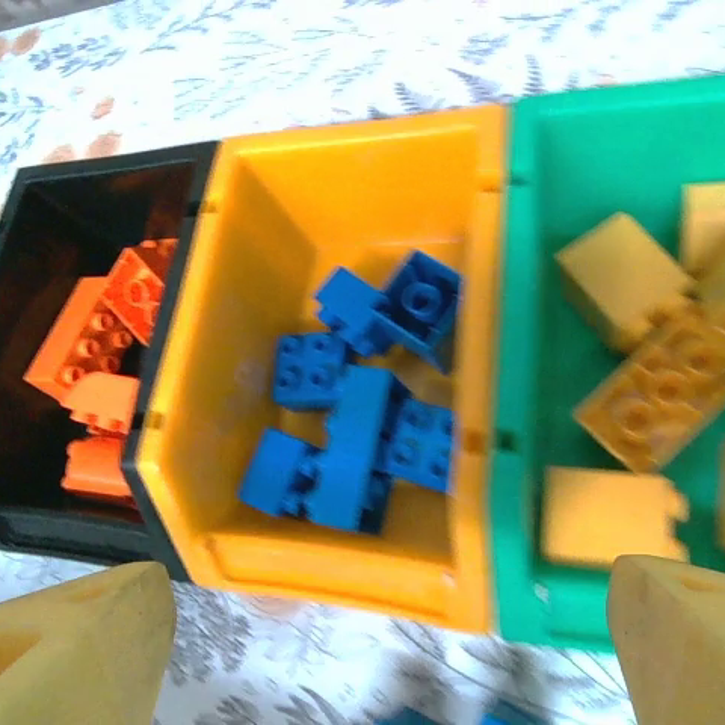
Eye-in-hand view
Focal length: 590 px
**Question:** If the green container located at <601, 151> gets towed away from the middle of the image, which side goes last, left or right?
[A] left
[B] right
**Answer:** [A] left

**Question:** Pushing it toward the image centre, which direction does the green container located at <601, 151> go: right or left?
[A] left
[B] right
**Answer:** [A] left

